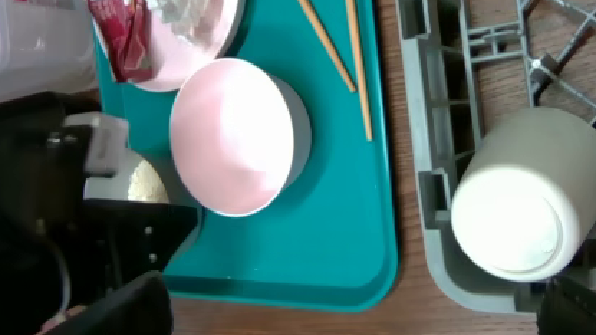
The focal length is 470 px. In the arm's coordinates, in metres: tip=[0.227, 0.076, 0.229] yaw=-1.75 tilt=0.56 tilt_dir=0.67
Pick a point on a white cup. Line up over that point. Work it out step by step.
White cup: pixel (534, 187)
Spot straight below the gripper: (473, 190)
Gap right in the image ≈ 0.026 m
Gap up in the image ≈ 0.004 m
Image right, in the arm's axes = (cos(yaw), sin(yaw)) = (cos(-1.75), sin(-1.75)) = (-0.178, -0.984)
Image up, in the arm's axes = (-sin(yaw), cos(yaw)) = (0.984, -0.178)
Move = gap right × image right + gap up × image up = 0.026 × (-0.178, -0.984) + 0.004 × (0.984, -0.178) = (-0.001, -0.026) m
Goal = tip + move = (0.227, 0.076) + (-0.001, -0.026) = (0.226, 0.050) m
Distance to move = √((-0.001)² + (-0.026)²) = 0.026 m
Already lined up (within 0.02 m)? 0.026 ≥ 0.02, so no
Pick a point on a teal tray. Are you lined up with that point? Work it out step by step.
Teal tray: pixel (305, 255)
Spot straight below the gripper: (473, 190)
Gap right in the image ≈ -0.156 m
Gap up in the image ≈ -0.090 m
Image right, in the arm's axes = (cos(yaw), sin(yaw)) = (cos(-1.75), sin(-1.75)) = (-0.178, -0.984)
Image up, in the arm's axes = (-sin(yaw), cos(yaw)) = (0.984, -0.178)
Move = gap right × image right + gap up × image up = -0.156 × (-0.178, -0.984) + (-0.090) × (0.984, -0.178) = (-0.061, 0.170) m
Goal = tip + move = (0.227, 0.076) + (-0.061, 0.170) = (0.166, 0.246) m
Distance to move = √((-0.061)² + 0.170²) = 0.181 m
Lined up (within 0.02 m)? 0.181 ≥ 0.02, so no
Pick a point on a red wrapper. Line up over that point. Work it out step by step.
Red wrapper: pixel (122, 16)
Spot straight below the gripper: (473, 190)
Gap right in the image ≈ -0.340 m
Gap up in the image ≈ 0.113 m
Image right, in the arm's axes = (cos(yaw), sin(yaw)) = (cos(-1.75), sin(-1.75)) = (-0.178, -0.984)
Image up, in the arm's axes = (-sin(yaw), cos(yaw)) = (0.984, -0.178)
Move = gap right × image right + gap up × image up = -0.340 × (-0.178, -0.984) + 0.113 × (0.984, -0.178) = (0.172, 0.314) m
Goal = tip + move = (0.227, 0.076) + (0.172, 0.314) = (0.399, 0.390) m
Distance to move = √(0.172² + 0.314²) = 0.358 m
Already lined up (within 0.02 m)? 0.358 ≥ 0.02, so no
